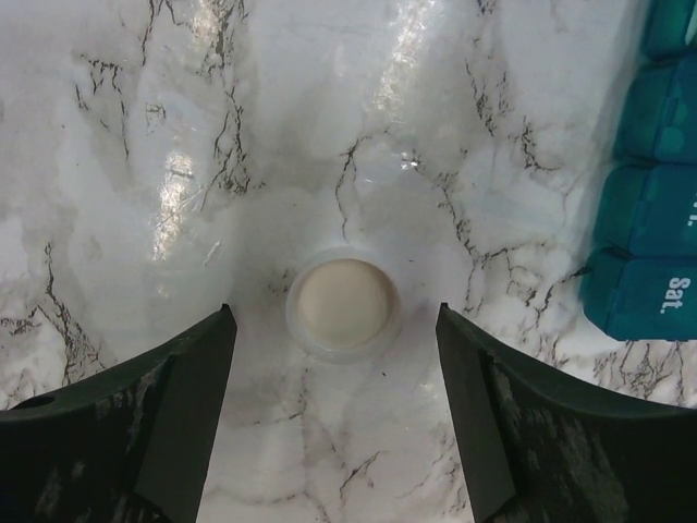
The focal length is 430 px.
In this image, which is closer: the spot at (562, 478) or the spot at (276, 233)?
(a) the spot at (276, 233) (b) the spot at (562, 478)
(b) the spot at (562, 478)
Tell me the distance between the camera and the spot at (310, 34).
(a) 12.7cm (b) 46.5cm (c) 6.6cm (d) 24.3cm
(a) 12.7cm
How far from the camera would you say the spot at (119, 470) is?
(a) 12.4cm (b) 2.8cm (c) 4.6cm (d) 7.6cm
(d) 7.6cm
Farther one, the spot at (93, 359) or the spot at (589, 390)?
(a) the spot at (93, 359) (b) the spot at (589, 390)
(a) the spot at (93, 359)
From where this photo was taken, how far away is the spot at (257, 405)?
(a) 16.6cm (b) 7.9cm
(a) 16.6cm
